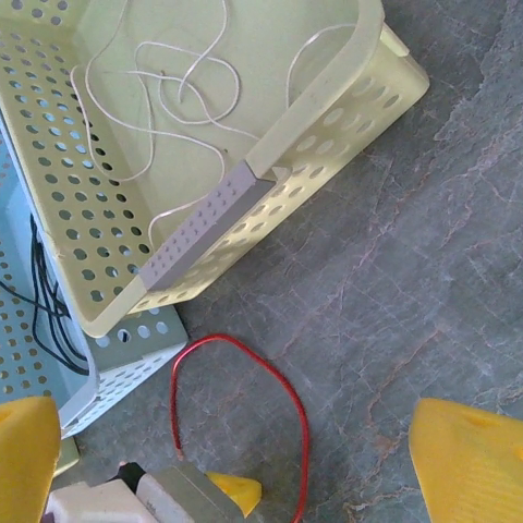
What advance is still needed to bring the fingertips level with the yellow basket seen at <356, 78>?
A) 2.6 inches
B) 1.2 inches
A
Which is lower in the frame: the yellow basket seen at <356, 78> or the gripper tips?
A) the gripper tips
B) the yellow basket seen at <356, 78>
A
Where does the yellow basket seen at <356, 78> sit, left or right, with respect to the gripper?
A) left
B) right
B
